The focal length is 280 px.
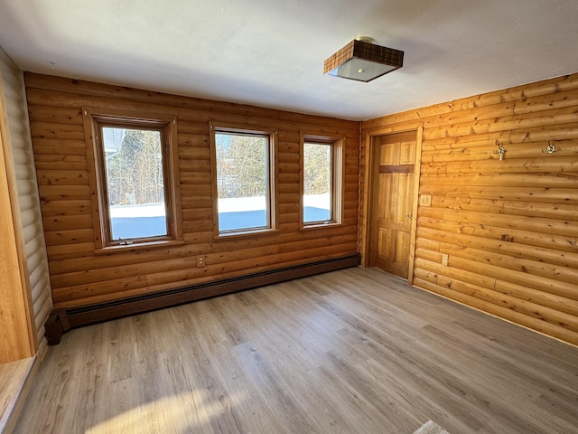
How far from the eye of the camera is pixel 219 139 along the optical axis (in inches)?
136

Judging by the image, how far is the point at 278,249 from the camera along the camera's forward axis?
3.96 m

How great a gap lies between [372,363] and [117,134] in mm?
3294

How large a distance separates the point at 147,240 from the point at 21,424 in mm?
1749

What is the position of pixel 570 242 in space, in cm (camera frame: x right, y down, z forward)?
(249, 23, 244)

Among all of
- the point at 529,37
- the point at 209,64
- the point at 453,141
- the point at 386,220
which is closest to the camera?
the point at 529,37

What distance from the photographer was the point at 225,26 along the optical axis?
5.53 ft

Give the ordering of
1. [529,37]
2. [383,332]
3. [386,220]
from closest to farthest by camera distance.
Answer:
1. [529,37]
2. [383,332]
3. [386,220]

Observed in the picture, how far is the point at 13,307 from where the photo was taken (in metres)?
2.03

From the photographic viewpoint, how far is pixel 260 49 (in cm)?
198

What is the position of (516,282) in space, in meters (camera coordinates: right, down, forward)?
(2.31, 0.67, 2.81)

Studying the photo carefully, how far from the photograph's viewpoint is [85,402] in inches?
72.0

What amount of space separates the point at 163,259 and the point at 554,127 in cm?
410

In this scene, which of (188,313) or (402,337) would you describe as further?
(188,313)

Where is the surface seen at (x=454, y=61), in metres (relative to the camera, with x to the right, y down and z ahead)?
(1.29, -1.21, 2.15)

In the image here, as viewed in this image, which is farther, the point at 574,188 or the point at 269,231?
the point at 269,231

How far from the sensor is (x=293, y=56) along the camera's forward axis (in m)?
2.10

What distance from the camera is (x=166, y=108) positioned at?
3.01 meters

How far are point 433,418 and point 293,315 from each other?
1570 mm

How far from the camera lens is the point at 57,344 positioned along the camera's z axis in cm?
244

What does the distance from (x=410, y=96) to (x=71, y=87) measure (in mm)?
3432

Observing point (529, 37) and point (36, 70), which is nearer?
point (529, 37)

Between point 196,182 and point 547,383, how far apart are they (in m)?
3.61
